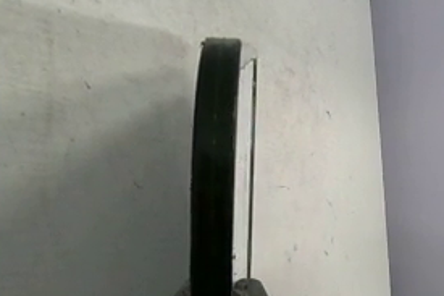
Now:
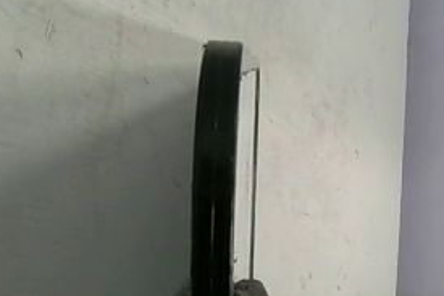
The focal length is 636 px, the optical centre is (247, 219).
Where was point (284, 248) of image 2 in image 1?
[264, 226]
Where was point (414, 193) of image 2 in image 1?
[393, 142]
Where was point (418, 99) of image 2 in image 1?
[387, 45]
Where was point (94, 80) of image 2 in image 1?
[28, 96]
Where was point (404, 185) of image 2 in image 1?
[383, 135]
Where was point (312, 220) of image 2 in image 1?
[289, 192]
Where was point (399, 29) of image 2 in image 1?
out of view
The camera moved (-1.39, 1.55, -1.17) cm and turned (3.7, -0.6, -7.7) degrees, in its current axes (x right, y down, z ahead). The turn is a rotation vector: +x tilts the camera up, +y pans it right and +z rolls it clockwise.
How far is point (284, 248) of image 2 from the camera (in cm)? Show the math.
Match in image 1: (264, 226)
Lens distortion: small
Corrected for the turn = (264, 226) rotated by (-3.7, 0.6, 7.7) degrees = (267, 270)
Shift in y = 270 - 248 = 22 px
Pixels from centre = 270 - 219 = 51 px
Depth = (focal length · move down - pixels from centre · move ahead) / shift = (636 · 1.55 - 51 · (-1.17)) / 22 = (985.8 - (-59.67)) / 22 = 1045.47 / 22 = 47.5 cm
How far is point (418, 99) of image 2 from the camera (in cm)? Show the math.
Match in image 1: (387, 45)
Lens distortion: small
Corrected for the turn = (387, 45) rotated by (-3.7, 0.6, 7.7) degrees = (411, 108)
Shift in y = 108 - 99 = 9 px, too small to triangulate
Estimated depth ≈ 86.7 cm
